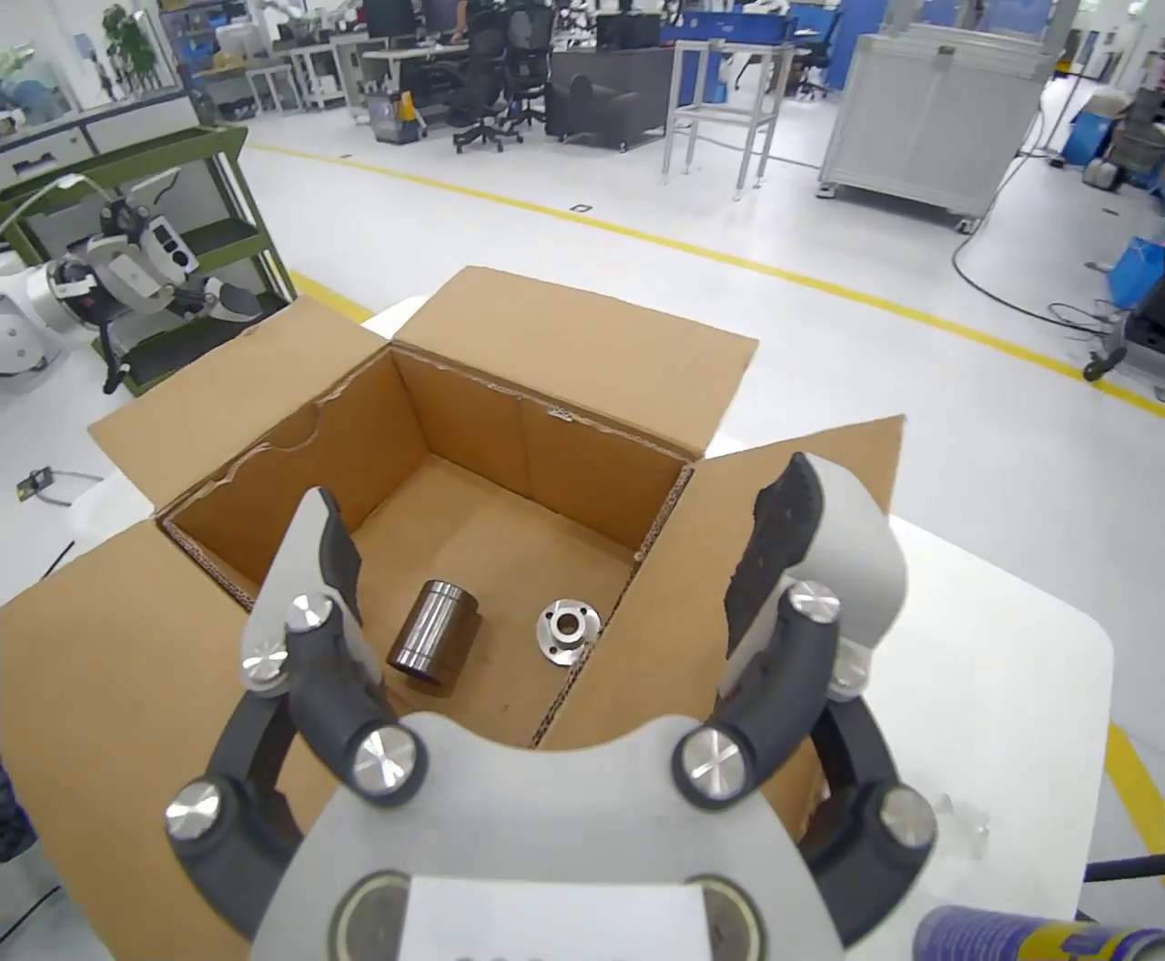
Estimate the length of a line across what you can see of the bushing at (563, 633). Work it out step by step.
Physical size ≈ 5.7 cm
Opposite edges: (546, 658), (585, 602)
Apparent size = √((585 - 546)² + (658 - 602)²) = 68 px
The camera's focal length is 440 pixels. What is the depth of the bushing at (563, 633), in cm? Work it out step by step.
Distance = focal length × physical size / apparent size = 440 × 5.7 / 68 = 36.9 cm
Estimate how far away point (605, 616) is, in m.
0.388
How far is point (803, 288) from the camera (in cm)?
213.7
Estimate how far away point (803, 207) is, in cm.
292.2
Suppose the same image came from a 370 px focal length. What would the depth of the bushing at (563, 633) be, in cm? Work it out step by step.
Distance = focal length × physical size / apparent size = 370 × 5.7 / 68 = 31.0 cm
